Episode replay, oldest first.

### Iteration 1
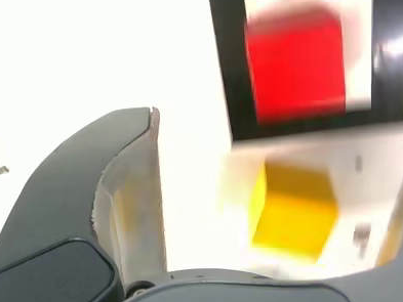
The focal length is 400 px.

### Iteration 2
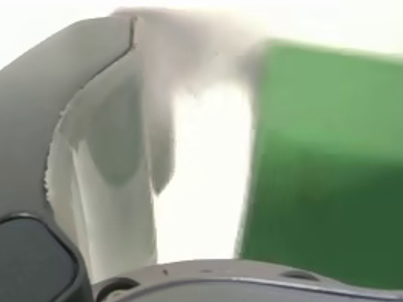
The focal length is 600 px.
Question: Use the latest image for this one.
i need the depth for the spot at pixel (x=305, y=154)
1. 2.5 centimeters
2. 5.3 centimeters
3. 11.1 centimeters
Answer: 3.

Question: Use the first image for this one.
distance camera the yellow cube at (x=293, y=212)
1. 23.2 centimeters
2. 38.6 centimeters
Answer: 1.

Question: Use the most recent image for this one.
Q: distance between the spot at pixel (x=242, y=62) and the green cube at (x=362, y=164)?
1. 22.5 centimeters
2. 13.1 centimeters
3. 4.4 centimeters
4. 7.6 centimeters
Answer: 3.

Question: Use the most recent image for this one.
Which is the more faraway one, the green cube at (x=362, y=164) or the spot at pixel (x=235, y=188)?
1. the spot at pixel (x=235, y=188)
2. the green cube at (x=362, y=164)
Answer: 1.

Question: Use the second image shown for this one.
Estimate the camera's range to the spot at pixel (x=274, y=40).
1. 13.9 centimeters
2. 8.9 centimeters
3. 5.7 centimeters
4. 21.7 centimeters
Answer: 1.

